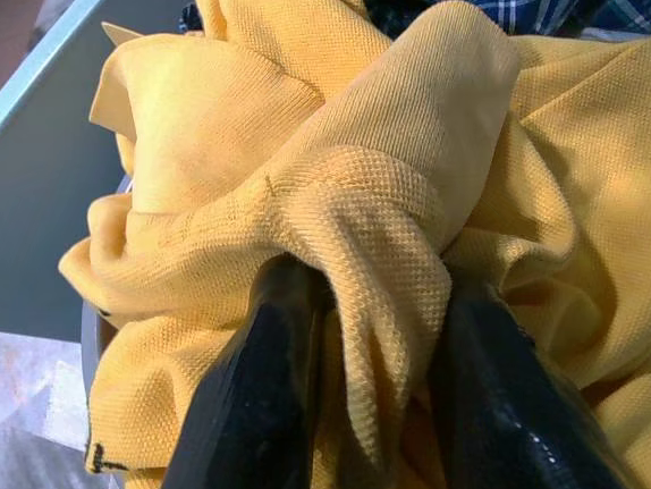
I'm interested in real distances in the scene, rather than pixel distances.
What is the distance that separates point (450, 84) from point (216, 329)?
75mm

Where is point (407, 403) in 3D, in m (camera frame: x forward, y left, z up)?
(0.068, -0.012, -0.024)

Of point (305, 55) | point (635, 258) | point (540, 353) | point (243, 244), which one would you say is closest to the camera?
point (540, 353)

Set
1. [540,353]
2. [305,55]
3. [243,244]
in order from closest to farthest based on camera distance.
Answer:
[540,353] < [243,244] < [305,55]

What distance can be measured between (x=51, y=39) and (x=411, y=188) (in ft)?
0.928

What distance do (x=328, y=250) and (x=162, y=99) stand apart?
0.112 m

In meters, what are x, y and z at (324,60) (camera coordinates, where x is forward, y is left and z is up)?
(0.135, 0.000, 0.054)

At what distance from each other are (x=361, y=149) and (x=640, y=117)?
9.4cm

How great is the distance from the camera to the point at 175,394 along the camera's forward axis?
0.098 meters

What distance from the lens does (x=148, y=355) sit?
0.357 feet

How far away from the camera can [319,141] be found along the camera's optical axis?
8.2 cm

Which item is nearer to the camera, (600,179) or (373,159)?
(373,159)

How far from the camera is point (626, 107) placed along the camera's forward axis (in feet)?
0.407

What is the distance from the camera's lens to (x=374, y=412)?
66 millimetres

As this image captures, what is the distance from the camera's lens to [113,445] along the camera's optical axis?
0.100 m

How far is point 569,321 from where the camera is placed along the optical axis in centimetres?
10.4

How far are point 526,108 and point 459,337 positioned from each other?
91 millimetres

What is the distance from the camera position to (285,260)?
8.3cm

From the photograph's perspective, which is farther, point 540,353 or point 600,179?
point 600,179

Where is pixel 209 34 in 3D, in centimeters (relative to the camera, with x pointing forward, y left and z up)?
(16.1, 4.0, 7.3)

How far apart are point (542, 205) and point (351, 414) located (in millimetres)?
71

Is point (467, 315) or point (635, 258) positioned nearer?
point (467, 315)

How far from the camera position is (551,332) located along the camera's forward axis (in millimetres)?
100
